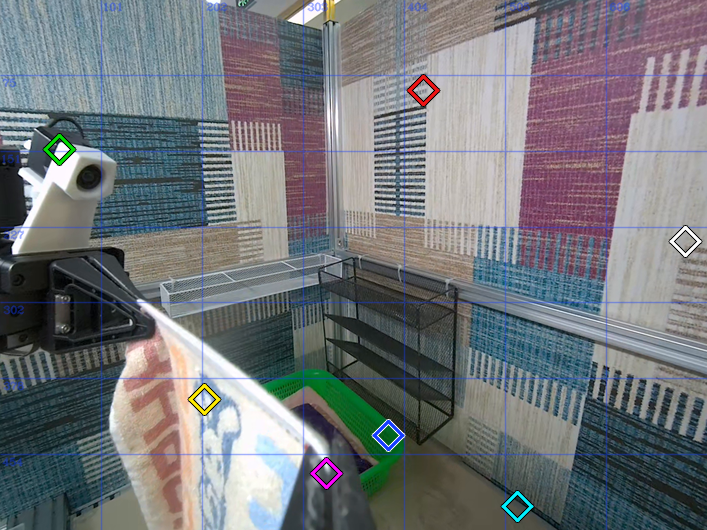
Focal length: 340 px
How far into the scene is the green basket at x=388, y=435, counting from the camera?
0.734 metres
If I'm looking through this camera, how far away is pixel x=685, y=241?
0.471 metres
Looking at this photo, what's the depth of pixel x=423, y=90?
0.711 metres
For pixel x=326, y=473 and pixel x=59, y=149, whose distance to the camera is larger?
Pixel x=59, y=149
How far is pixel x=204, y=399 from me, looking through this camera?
0.170 metres
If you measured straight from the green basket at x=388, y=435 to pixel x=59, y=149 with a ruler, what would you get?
0.716 metres
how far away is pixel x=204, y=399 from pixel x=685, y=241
0.589 metres
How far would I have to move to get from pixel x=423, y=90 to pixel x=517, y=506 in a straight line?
0.789 metres
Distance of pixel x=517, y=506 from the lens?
0.683 metres
